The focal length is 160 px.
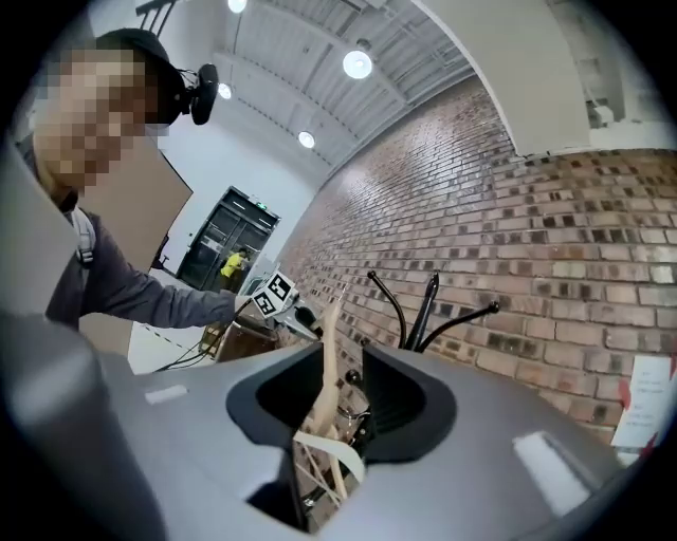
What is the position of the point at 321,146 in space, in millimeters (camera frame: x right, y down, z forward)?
(-593, -3918, 4435)

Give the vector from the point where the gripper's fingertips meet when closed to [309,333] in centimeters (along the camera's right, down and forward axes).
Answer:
(-6.7, 10.8, 26.6)

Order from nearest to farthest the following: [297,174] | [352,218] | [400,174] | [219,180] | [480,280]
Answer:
[480,280] → [400,174] → [352,218] → [219,180] → [297,174]

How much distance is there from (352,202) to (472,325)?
1749 millimetres

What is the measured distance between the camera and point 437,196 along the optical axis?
81.3 cm

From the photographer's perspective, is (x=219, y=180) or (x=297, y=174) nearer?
(x=219, y=180)

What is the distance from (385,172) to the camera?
5.128 ft

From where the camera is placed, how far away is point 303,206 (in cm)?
478.2

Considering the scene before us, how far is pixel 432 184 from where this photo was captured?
2.943ft

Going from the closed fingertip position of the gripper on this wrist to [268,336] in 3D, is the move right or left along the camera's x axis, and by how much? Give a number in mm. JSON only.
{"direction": "left", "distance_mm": 626}

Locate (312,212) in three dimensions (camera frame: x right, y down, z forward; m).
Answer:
(-0.614, -1.256, 3.534)

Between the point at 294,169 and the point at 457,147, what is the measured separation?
16.529 ft

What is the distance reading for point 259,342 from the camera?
4.032ft

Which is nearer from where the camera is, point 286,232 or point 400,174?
point 400,174

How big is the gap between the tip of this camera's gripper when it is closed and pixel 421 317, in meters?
0.324

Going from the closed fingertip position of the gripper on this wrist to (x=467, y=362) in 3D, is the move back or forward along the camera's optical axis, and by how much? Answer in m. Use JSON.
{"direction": "forward", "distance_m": 0.260}

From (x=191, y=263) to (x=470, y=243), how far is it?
5509mm

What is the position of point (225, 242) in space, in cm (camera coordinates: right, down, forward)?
(-319.5, -71.0, 394.2)

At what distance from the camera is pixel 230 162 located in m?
3.746

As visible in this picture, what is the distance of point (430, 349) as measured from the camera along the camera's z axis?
481 millimetres

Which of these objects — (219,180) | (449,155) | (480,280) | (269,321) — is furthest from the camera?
(219,180)

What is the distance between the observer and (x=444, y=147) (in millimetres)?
968

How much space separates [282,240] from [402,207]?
13.424ft

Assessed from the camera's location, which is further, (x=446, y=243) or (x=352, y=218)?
(x=352, y=218)

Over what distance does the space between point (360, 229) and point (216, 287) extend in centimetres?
447.8

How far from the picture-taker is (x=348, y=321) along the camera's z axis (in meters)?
0.894

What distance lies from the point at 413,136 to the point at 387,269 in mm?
1856
